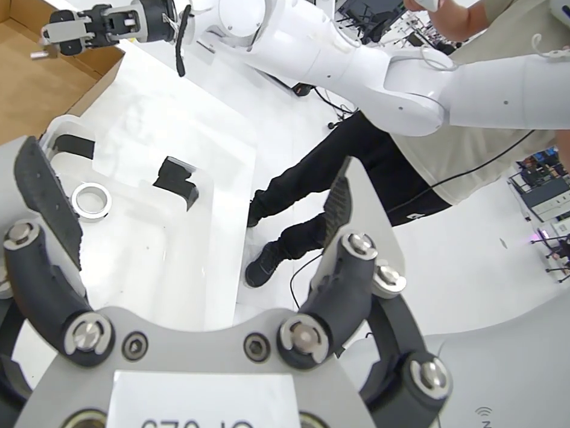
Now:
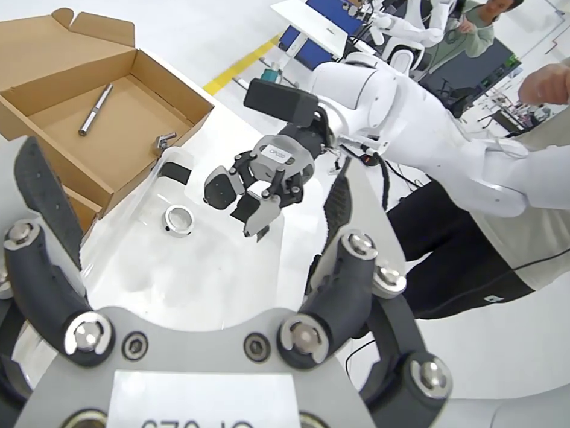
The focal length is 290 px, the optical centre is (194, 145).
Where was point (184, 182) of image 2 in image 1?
[89, 155]
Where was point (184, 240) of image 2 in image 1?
[100, 224]
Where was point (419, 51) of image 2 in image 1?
out of view
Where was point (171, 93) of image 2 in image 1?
hidden
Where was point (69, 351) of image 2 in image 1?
on the gripper
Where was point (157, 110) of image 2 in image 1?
[52, 63]
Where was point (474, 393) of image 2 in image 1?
hidden
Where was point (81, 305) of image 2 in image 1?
on the gripper
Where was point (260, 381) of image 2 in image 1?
on the gripper
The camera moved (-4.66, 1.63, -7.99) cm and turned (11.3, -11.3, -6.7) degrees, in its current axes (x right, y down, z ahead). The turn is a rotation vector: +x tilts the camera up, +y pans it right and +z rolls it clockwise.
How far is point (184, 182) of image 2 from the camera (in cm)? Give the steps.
In image 1: (89, 155)
Lens distortion: small
Corrected for the turn = (89, 155) rotated by (-11.3, 11.3, 6.7) degrees = (145, 203)
Disparity in x = 145 - 184 = -39 px
Pixels from centre = 145 - 194 = -49 px
Depth = (focal length * move right - pixels from centre * move ahead) / disparity = (290 * (-4.66) - (-49) * (-7.99)) / (-39) = (-1351.4 - 391.51) / (-39) = -1742.91 / (-39) = 44.7 cm
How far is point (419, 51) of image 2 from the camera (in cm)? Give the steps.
In image 1: out of view, so can't triangulate
Estimated depth ≈ 170.5 cm
